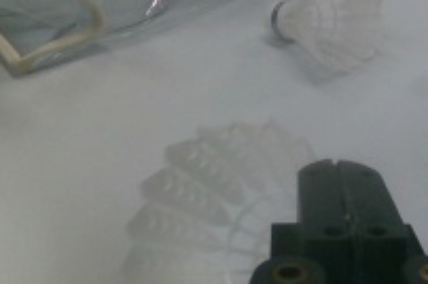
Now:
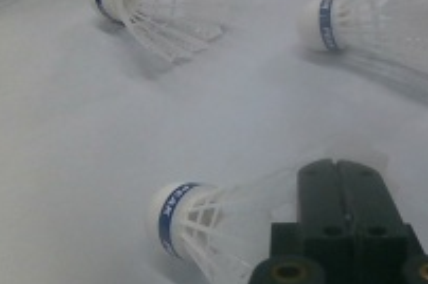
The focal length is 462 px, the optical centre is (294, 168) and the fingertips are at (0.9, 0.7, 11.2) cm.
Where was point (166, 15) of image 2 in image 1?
[326, 37]
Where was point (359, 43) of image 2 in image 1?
out of view
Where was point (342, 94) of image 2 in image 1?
out of view
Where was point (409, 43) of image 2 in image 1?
out of view
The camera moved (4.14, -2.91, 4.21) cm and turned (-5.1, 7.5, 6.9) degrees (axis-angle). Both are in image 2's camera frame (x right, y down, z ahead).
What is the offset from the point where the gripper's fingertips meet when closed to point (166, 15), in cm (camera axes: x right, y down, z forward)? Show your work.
In image 1: (326, 37)
Lens distortion: small
With the camera's turn undone = (326, 37) rotated by (5.1, -7.5, -6.9) degrees = (247, -8)
Shift in x = 247 - 166 = 81 px
Pixels from centre = 247 - 294 = -47 px
Depth = (focal length * move right - pixels from centre * move ahead) / shift = (462 * 4.14 - (-47) * 4.21) / 81 = (1912.68 - (-197.87)) / 81 = 2110.55 / 81 = 26.1 cm
Right of the camera = (x - centre x) * depth / focal length = (166 - 294) * 26.1 / 462 = -7.2 cm
Down from the camera = (y - centre y) * depth / focal length = (15 - 168) * 26.1 / 462 = -8.6 cm
From the fingertips = (right, down, depth) - fingertips = (-7.2, -8.6, 26.1) - (0.9, 0.7, 11.2) = (-8.1, -9.3, 14.9) cm
If I closed now, would that point be between the fingertips? no
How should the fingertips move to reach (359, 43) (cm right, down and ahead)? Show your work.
In image 1: out of view, so can't triangulate
Depth ~ 21.6 cm
Right of the camera = (x - centre x) * depth / focal length = (359 - 294) * 21.6 / 462 = 3.0 cm
Down from the camera = (y - centre y) * depth / focal length = (43 - 168) * 21.6 / 462 = -5.8 cm
From the fingertips = (right, down, depth) - fingertips = (3.0, -5.8, 21.6) - (0.9, 0.7, 11.2) = (2.1, -6.5, 10.4) cm
If I closed now, would that point be between the fingertips? no
